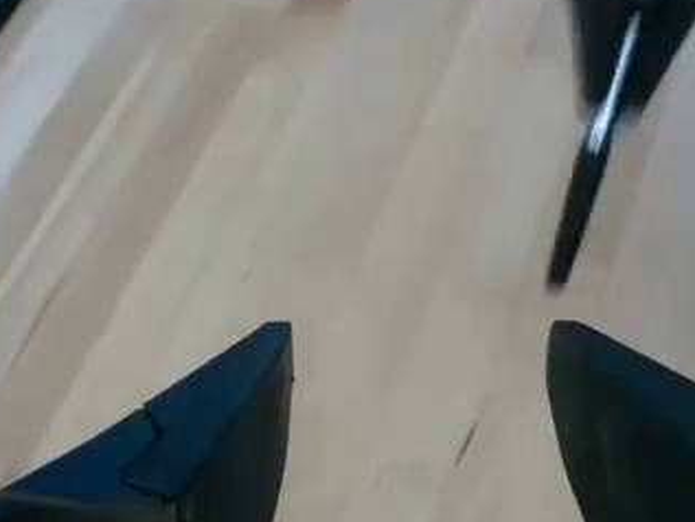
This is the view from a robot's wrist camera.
The spot at (343,299) or the spot at (80,25), which one's closer?
The spot at (343,299).
Is it the spot at (650,47) or the spot at (73,507) that's farther from the camera?
The spot at (650,47).
Which of the spot at (301,7) and the spot at (215,255) is at the front, depth-wise?
The spot at (215,255).
Straight-line distance, the spot at (80,25) to the spot at (301,7)? Spell it out.
Nineteen centimetres.
